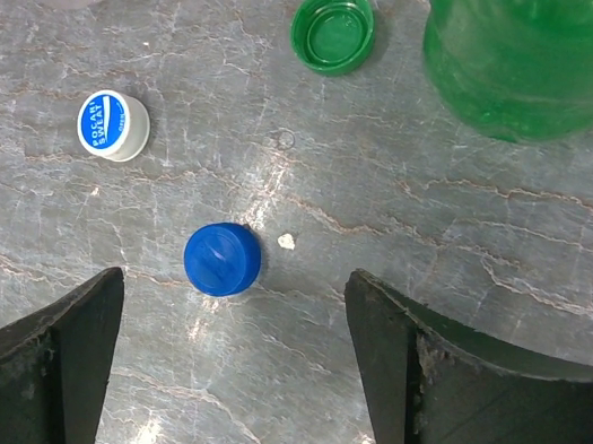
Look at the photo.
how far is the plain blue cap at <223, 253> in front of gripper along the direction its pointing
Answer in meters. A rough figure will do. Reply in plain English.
The along-axis distance from the fingertips to the plain blue cap at <223, 253> works out to 0.02 meters.
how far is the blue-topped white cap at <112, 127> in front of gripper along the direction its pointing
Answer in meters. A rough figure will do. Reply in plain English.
The along-axis distance from the fingertips to the blue-topped white cap at <112, 127> works out to 0.08 meters.
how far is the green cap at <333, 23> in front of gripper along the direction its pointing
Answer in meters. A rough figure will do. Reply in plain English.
The along-axis distance from the fingertips to the green cap at <333, 23> works out to 0.09 meters.
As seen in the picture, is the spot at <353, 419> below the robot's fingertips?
Yes.
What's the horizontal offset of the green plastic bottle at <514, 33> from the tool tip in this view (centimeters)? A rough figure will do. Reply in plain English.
I need to move sideways to line up with the green plastic bottle at <514, 33>, and the move is 5 centimeters right.
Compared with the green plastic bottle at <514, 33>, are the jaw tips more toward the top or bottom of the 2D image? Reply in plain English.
The jaw tips are closer to the bottom edge than the green plastic bottle at <514, 33>.
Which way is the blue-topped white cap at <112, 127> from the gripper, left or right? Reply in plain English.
The blue-topped white cap at <112, 127> is positioned to the gripper's left.
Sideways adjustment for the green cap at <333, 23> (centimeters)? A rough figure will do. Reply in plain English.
Laterally, the green cap at <333, 23> lies away from the gripper tips by 4 centimeters right.
